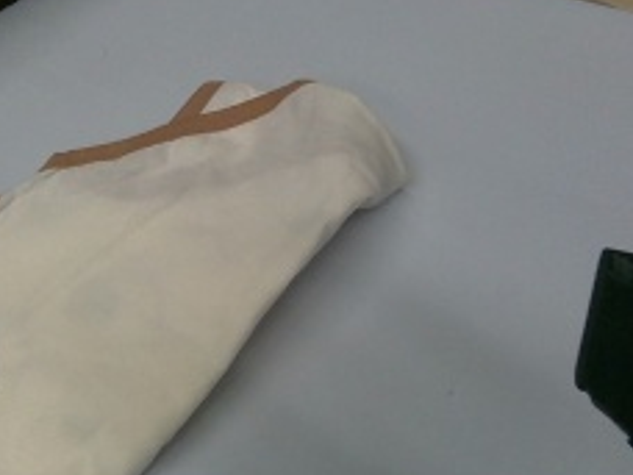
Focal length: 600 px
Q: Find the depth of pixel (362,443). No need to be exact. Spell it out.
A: two hundred thirteen millimetres
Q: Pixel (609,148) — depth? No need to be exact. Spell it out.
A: two hundred eighty-eight millimetres
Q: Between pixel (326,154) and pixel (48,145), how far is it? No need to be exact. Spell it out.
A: one hundred fifty millimetres
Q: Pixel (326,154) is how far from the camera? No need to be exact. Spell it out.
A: two hundred fifty-four millimetres
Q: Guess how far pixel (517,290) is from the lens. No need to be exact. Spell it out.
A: two hundred forty-seven millimetres
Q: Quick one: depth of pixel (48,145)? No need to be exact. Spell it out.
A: two hundred ninety-seven millimetres
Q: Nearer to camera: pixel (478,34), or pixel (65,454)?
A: pixel (65,454)
